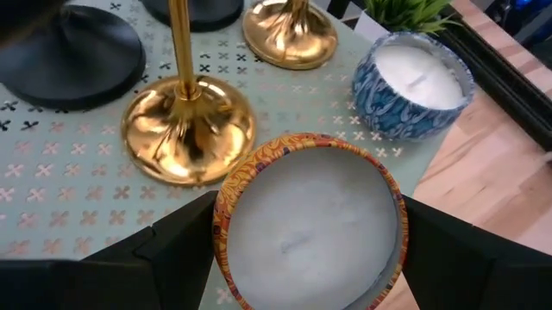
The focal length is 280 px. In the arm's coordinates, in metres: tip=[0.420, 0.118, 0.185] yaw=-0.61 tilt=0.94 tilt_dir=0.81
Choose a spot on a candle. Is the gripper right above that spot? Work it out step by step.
Candle: pixel (308, 219)
Going straight down, the gripper lands at: (303, 206)
Gap right in the image ≈ -0.003 m
Gap up in the image ≈ -0.012 m
Image right, in the arm's axes = (cos(yaw), sin(yaw)) = (cos(-0.61), sin(-0.61)) = (0.820, -0.573)
Image up, in the arm's axes = (-sin(yaw), cos(yaw)) = (0.573, 0.820)
Move = gap right × image right + gap up × image up = -0.003 × (0.820, -0.573) + (-0.012) × (0.573, 0.820) = (-0.009, -0.008) m
Target = tip + move = (0.420, 0.118) + (-0.009, -0.008) = (0.411, 0.110) m
Length of the move = √((-0.009)² + (-0.008)²) = 0.012 m
Lined up (within 0.02 m)? 0.012 < 0.02, so yes
